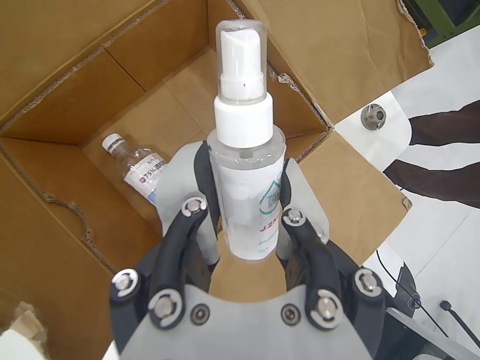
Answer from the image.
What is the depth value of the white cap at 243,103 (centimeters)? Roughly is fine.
9
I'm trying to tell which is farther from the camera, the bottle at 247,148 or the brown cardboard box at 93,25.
brown cardboard box
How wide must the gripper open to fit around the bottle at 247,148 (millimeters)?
39
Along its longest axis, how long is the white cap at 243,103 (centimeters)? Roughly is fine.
5
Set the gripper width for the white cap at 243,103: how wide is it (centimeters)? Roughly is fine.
2
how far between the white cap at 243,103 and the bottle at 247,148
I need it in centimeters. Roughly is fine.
2
